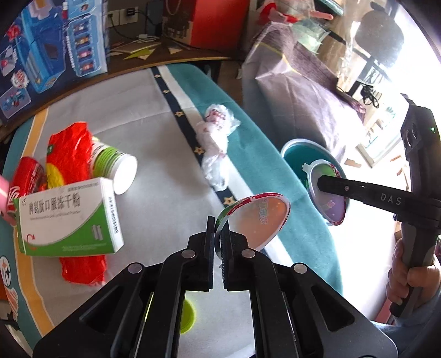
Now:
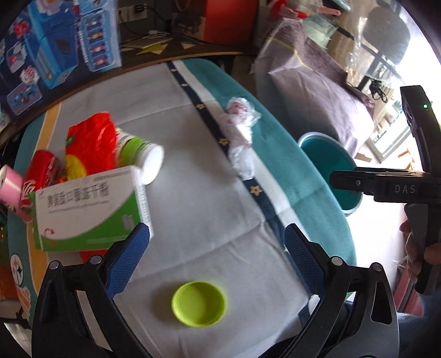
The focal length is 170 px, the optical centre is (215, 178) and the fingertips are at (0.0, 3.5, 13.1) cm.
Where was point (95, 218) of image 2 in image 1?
[68, 227]
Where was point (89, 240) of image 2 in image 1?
[64, 247]
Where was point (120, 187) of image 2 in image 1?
[90, 198]
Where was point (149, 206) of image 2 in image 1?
[120, 216]
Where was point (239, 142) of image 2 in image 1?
[213, 152]
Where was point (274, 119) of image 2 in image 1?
[256, 126]
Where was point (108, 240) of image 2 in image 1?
[80, 248]
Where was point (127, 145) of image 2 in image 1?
[101, 155]
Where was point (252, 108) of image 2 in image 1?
[231, 116]
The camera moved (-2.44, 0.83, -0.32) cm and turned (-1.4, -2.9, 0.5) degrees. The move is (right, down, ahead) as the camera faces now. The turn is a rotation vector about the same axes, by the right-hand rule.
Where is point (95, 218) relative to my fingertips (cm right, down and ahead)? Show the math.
Match in image 1: (68, 227)
Lens distortion: too large to triangulate
Estimated depth ≈ 12.4 cm
Right of the camera ≈ -11.0 cm
Down from the camera ≈ 3.7 cm
Offset = (right, down, depth) − fingertips = (-11.0, 3.7, 12.4) − (0.0, 3.5, 13.1) = (-11.0, 0.2, -0.7) cm
If I closed now, would that point be between the fingertips? no
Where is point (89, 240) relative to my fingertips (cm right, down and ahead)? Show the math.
Match in image 1: (64, 247)
Lens distortion: too large to triangulate
Estimated depth ≈ 11.9 cm
Right of the camera ≈ -11.9 cm
Down from the camera ≈ 5.8 cm
Offset = (right, down, depth) − fingertips = (-11.9, 5.8, 11.9) − (0.0, 3.5, 13.1) = (-11.9, 2.3, -1.2) cm
If I closed now, would that point be between the fingertips? no
